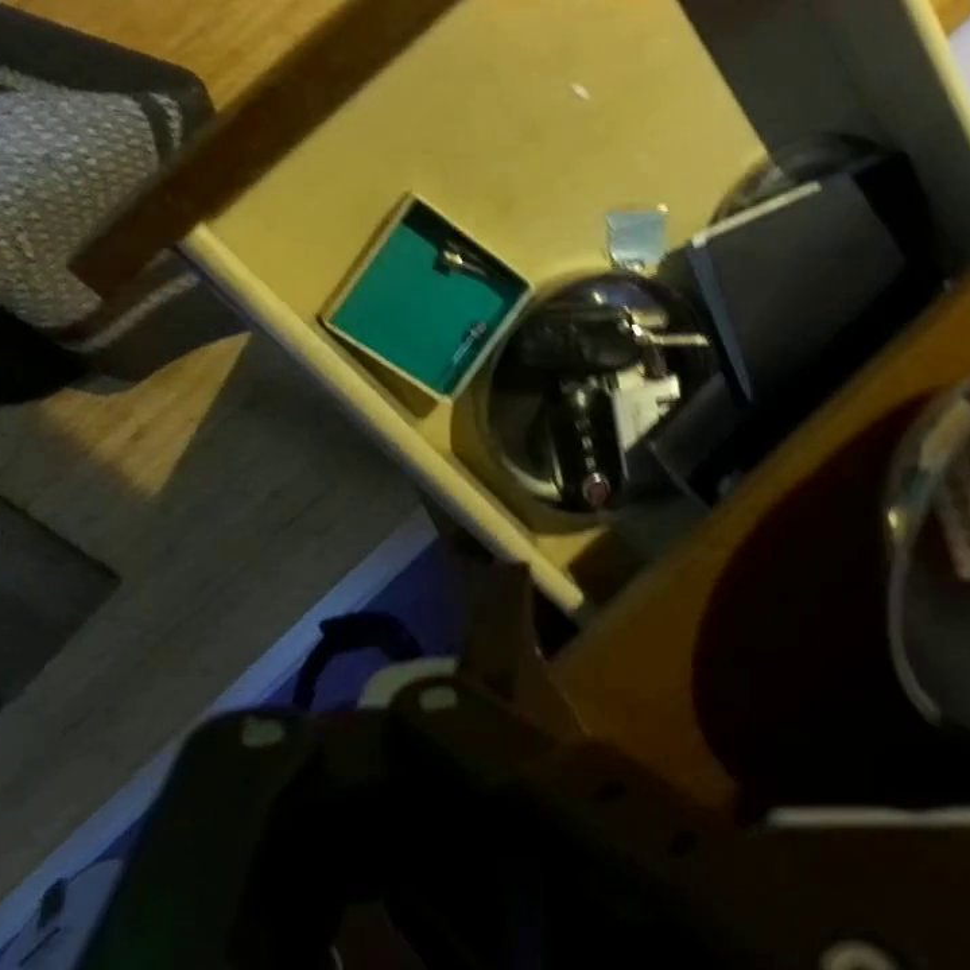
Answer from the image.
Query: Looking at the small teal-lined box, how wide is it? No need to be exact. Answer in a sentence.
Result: The small teal-lined box is approximately 3 inches in width.
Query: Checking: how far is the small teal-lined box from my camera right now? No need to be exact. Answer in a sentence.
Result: The distance between the camera and the small teal-lined box comes out to 18 inches.
